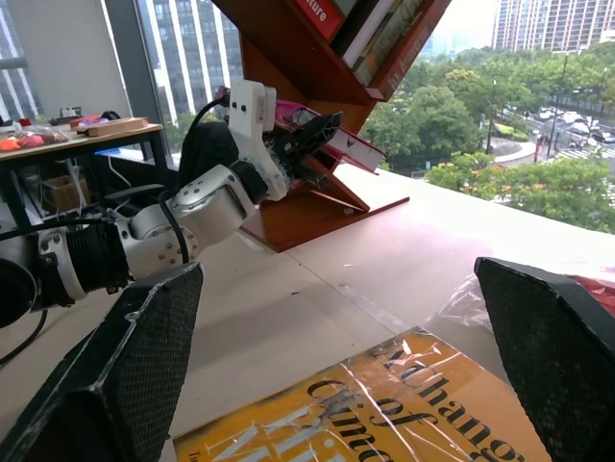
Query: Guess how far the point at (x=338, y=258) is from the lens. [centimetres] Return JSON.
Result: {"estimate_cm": 49.4}
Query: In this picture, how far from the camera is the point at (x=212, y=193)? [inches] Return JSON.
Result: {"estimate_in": 13.1}
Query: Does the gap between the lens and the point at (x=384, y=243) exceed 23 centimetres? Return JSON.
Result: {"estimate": true}
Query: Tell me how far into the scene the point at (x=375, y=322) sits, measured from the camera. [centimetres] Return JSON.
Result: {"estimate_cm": 36.1}
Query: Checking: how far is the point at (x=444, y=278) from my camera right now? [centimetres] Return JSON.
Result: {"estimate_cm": 42.7}
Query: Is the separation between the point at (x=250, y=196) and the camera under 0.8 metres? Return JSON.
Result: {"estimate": true}
